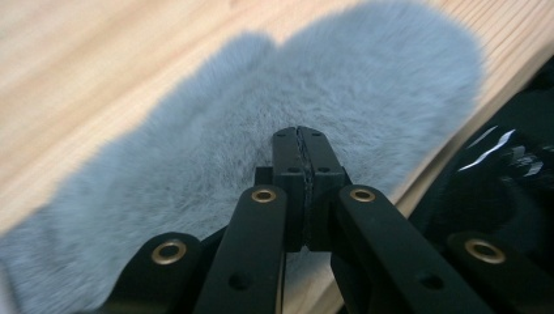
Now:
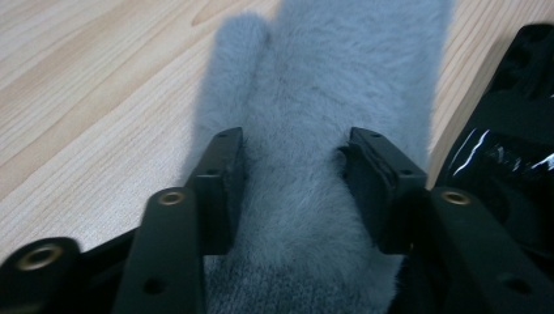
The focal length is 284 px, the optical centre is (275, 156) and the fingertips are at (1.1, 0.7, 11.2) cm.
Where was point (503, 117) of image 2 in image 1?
[533, 118]
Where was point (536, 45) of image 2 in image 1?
out of view
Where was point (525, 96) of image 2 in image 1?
out of view
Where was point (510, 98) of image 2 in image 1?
[544, 100]
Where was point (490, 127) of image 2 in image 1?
[515, 127]
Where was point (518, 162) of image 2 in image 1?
[538, 165]
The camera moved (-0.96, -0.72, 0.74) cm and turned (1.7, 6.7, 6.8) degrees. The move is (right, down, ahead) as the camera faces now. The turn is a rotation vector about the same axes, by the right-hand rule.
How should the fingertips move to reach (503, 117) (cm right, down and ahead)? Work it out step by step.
Match in image 1: (533, 118)
Lens distortion: small
Without the rotation = (533, 118) rotated by (-1.7, -6.7, -6.8) degrees = (472, 104)
Shift in x = 472 − 503 = -31 px
Pixels from centre = 472 − 275 = 197 px
Depth = (focal length × move right − pixels from centre × move ahead) ÷ shift = (284 × (-0.96) − 197 × 0.74) ÷ (-31) = (-272.64 − 145.78) ÷ (-31) = -418.42 ÷ (-31) = 13.5 cm
Right of the camera ≈ 11.0 cm
Down from the camera ≈ -1.9 cm
From the fingertips = (right, down, depth) − fingertips = (11.0, -1.9, 13.5) − (1.1, 0.7, 11.2) = (9.9, -2.6, 2.3) cm
Is that point where the fingertips would close? no
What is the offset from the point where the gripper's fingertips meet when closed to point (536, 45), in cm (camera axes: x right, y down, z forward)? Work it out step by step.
Match in image 1: out of view, so can't triangulate
Estimated depth ≈ 14.0 cm
Right of the camera = (x − centre x) × depth ÷ focal length = (536 − 275) × 14.0 ÷ 284 = 12.9 cm
Down from the camera = (y − centre y) × depth ÷ focal length = (45 − 156) × 14.0 ÷ 284 = -5.5 cm
From the fingertips = (right, down, depth) − fingertips = (12.9, -5.5, 14.0) − (1.1, 0.7, 11.2) = (11.8, -6.2, 2.8) cm
Is that point where the fingertips would close? no
